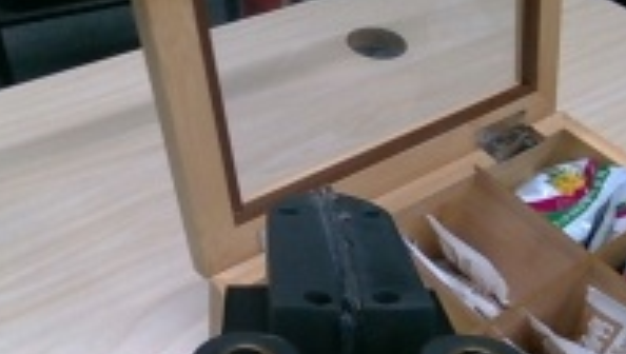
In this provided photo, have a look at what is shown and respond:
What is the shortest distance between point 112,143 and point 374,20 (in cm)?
22.2

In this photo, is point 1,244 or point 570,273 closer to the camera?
point 570,273

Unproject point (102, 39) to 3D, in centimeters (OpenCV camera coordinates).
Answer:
(-51.6, -33.5, 166.8)

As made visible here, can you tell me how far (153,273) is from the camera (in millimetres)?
375

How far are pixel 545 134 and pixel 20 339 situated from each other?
29.5cm

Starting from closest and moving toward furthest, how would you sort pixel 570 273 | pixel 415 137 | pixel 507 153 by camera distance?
pixel 570 273 < pixel 415 137 < pixel 507 153

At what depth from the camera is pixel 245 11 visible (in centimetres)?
26.3

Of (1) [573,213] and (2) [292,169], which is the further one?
(1) [573,213]

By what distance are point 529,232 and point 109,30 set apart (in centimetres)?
154.9

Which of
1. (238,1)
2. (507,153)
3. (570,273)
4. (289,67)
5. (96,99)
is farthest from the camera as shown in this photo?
(96,99)

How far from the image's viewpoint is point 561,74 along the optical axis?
1.862 ft

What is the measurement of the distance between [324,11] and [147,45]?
0.079 m

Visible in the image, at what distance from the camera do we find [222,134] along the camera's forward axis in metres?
0.270

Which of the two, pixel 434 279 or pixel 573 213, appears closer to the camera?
pixel 434 279

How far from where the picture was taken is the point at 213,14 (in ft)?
0.834

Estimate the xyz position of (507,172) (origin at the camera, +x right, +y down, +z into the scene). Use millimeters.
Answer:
(101, -2, 368)

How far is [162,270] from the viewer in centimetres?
37.7

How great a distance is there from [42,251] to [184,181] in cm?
15.7

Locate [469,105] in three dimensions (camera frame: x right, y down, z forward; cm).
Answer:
(8.0, -3.6, 36.3)

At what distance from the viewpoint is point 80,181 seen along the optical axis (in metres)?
0.424

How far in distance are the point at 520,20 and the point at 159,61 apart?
20.6 centimetres

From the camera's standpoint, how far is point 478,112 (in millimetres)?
362

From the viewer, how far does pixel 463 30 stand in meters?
0.348
